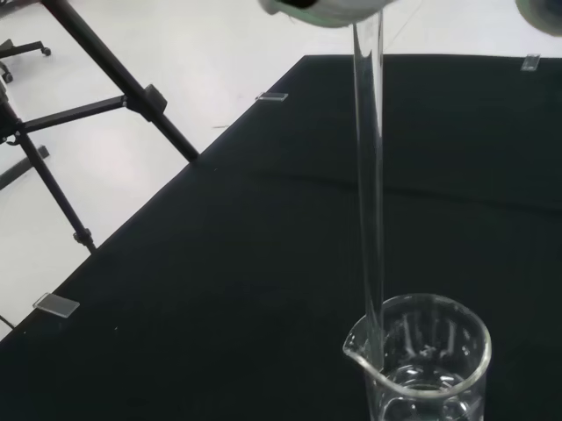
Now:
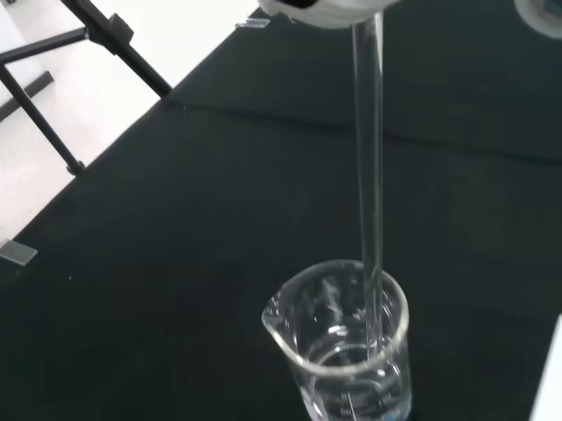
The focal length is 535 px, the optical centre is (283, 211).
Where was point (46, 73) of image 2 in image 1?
[43, 147]
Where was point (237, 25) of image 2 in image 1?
[257, 98]
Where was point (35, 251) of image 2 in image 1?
[77, 304]
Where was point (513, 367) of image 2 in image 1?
out of view
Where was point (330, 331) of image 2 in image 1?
[400, 369]
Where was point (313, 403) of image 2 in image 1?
out of view
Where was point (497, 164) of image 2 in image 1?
[522, 219]
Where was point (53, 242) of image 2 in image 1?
[95, 295]
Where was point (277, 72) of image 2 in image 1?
[300, 139]
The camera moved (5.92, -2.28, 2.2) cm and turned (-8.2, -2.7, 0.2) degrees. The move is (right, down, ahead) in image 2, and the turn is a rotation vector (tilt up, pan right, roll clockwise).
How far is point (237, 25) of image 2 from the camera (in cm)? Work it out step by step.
In image 1: (257, 98)
Lens distortion: small
Without the rotation = (257, 98) rotated by (8.2, 2.7, -0.2) degrees = (281, 15)
Parallax in x = 281 - 237 = 44 px
Pixels from centre = 281 - 283 = -2 px
Depth = (focal length · move right - pixels from centre · move ahead) / parallax = (535 · 5.92 - (-2) · 2.2) / 44 = (3167.2 - (-4.4)) / 44 = 3171.6 / 44 = 72.1 cm
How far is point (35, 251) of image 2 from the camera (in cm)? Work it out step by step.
In image 1: (77, 304)
Lens distortion: small
Without the rotation = (77, 304) rotated by (8.2, 2.7, -0.2) degrees = (108, 226)
Parallax in x = 108 - 35 = 73 px
Pixels from centre = 108 - 283 = -175 px
Depth = (focal length · move right - pixels from centre · move ahead) / parallax = (535 · 5.92 - (-175) · 2.2) / 73 = (3167.2 - (-385)) / 73 = 3552.2 / 73 = 48.7 cm
